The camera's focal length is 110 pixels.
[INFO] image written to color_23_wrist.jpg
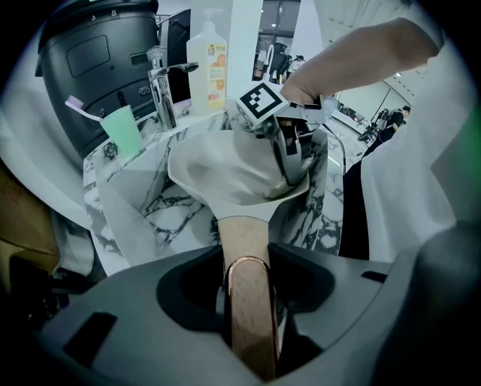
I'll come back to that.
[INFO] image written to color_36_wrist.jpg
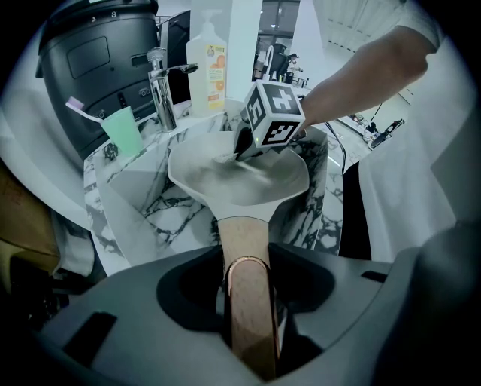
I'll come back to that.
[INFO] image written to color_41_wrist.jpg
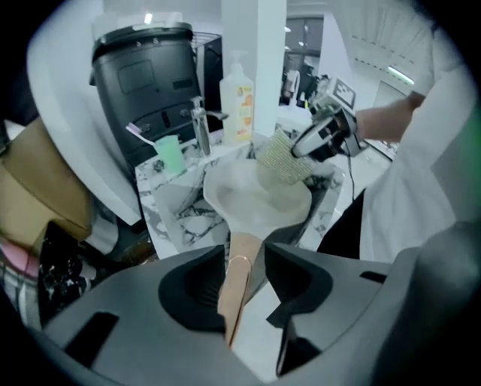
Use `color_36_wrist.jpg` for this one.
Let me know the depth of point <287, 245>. Depth: 0.078 m.
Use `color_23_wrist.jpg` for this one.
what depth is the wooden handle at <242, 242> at Somewhere near 0.100 m.
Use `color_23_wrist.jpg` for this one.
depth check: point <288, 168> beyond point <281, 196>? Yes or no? No.
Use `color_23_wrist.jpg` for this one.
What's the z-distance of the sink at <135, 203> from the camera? 0.225 m from the camera.
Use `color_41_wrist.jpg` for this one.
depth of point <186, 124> Approximately 0.576 m.
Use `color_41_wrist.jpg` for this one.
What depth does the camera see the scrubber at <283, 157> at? Close to 0.230 m.
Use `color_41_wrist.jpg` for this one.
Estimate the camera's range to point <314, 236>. I'd estimate 0.158 m.
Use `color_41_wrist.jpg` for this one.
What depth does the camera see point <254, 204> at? 0.393 m, roughly.
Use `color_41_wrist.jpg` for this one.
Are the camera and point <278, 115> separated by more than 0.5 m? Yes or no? Yes.
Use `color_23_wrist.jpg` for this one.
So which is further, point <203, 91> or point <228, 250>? Point <203, 91>, I'd say.
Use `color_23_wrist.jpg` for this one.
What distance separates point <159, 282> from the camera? About 0.036 m from the camera.
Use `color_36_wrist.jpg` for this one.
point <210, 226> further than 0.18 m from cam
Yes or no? Yes.
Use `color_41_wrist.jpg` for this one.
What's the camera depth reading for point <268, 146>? The depth is 0.226 m.
